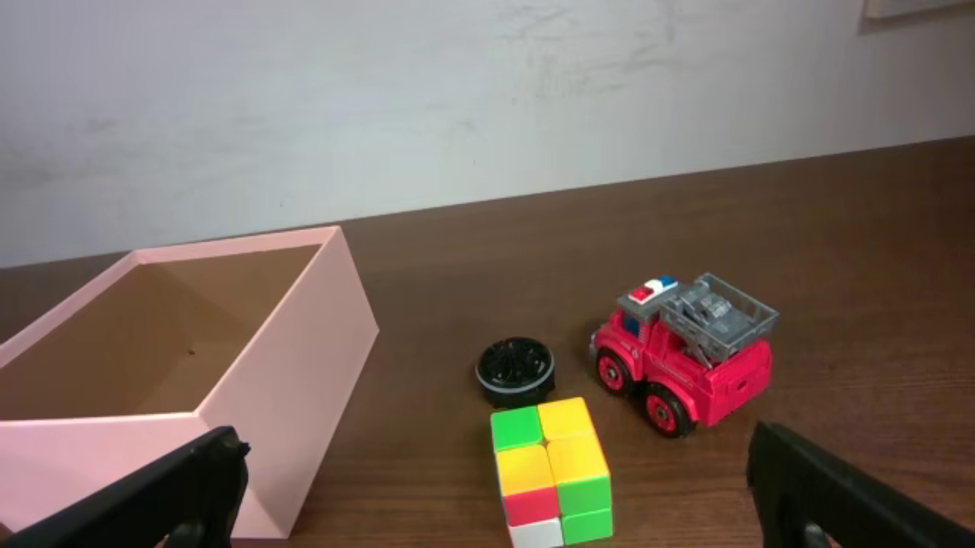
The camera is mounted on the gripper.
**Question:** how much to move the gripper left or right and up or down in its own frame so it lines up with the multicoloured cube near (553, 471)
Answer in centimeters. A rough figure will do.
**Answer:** Go 3 cm to the right and 11 cm down.

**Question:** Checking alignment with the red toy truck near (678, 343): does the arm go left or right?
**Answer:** Right!

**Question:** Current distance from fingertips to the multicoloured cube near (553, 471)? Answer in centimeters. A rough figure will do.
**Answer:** Approximately 15 cm.

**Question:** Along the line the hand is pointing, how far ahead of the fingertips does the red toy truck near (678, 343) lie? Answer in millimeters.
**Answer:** 163 mm in the pointing direction.

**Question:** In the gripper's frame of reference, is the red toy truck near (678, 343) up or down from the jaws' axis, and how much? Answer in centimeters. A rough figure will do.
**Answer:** The up/down move of the end effector in its own frame that lines it up with the red toy truck near (678, 343) is 8 cm down.

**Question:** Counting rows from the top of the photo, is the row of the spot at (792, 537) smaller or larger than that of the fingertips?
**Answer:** The row number is larger for the spot at (792, 537).

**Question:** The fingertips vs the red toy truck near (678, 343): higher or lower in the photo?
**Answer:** The fingertips are lower in the photo.

